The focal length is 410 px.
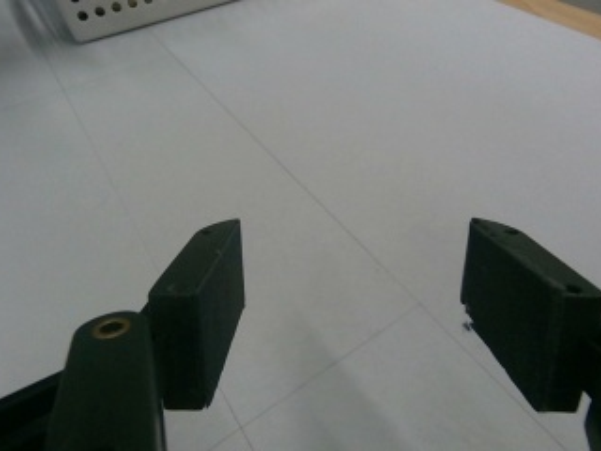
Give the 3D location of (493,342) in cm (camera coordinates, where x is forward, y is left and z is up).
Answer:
(8.8, -4.3, -2.6)

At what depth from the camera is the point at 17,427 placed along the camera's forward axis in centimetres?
6.4

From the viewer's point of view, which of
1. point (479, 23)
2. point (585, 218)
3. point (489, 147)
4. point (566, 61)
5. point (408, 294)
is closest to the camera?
point (408, 294)

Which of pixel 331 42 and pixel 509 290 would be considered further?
pixel 331 42

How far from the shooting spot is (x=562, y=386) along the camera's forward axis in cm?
7.0

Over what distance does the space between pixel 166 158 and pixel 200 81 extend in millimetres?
95

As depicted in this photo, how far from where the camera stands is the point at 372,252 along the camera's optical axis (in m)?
0.21

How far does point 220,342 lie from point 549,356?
0.06 meters

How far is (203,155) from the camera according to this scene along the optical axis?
270 mm

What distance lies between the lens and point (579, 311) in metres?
0.07

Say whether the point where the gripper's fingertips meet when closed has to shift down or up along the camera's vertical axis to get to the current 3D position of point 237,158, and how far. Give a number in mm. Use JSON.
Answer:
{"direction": "up", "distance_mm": 50}

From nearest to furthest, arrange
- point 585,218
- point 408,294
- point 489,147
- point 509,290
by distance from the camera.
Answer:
point 509,290 → point 408,294 → point 585,218 → point 489,147

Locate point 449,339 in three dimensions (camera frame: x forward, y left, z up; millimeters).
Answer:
(177, -66, -50)

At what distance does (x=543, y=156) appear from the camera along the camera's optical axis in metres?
0.25

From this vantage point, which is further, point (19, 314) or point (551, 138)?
point (551, 138)

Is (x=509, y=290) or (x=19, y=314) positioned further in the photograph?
(x=19, y=314)

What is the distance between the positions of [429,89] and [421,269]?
169mm

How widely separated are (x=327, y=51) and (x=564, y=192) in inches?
8.76

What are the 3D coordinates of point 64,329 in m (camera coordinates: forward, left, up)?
(0.193, 0.109, -0.048)

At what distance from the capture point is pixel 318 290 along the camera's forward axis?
19.8cm

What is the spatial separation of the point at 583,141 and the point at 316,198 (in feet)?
0.59

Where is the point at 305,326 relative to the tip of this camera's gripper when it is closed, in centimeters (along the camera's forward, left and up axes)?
(7.4, 1.1, -3.9)

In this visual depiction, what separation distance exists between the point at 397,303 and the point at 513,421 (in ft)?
0.21

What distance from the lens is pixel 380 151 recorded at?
10.35 inches

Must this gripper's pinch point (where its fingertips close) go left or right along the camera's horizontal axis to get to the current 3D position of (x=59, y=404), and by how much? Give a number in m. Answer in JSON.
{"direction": "left", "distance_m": 0.044}

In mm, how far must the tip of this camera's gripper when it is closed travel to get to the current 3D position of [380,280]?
93

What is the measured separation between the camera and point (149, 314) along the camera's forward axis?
0.07 metres
